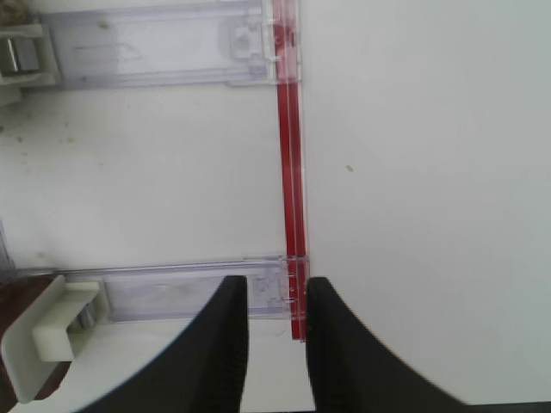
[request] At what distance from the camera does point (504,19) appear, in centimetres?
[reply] 18.9 centimetres
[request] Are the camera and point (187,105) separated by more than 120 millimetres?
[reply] yes
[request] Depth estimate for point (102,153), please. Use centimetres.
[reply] 21.3 centimetres
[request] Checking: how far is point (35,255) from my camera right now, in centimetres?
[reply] 23.2 centimetres
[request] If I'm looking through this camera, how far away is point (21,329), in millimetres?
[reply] 189 millimetres
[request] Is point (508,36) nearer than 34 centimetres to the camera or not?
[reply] yes
